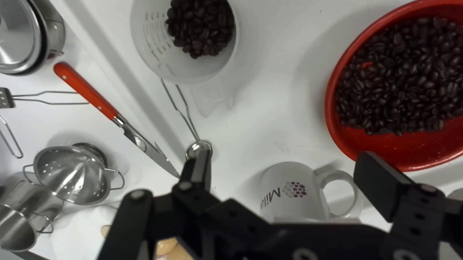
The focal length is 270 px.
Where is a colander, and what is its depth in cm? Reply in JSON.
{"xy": [72, 175], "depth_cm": 35.6}
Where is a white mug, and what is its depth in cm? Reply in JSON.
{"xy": [289, 191], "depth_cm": 29.6}
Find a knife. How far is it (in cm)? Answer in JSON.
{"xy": [86, 90], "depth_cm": 31.8}
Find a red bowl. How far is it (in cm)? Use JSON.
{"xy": [416, 154], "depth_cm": 27.8}
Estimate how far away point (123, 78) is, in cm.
29.3
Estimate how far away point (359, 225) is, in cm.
9.7
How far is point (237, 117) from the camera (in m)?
0.321
